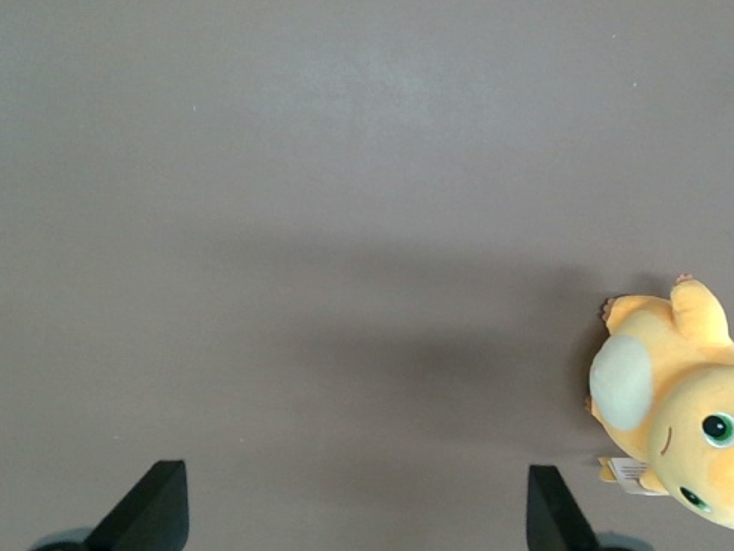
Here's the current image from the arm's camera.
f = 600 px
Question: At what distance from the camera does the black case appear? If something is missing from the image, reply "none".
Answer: none

Question: Guess how far the surface at (357, 328) is from the lens.
Answer: 59.2 cm.

Question: Depth comparison between the surface at (282, 443) and the orange plush toy: which is farther? If something is missing from the image, reply "none".
Answer: The surface at (282, 443).

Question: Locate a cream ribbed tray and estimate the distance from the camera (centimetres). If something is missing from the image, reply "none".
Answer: none

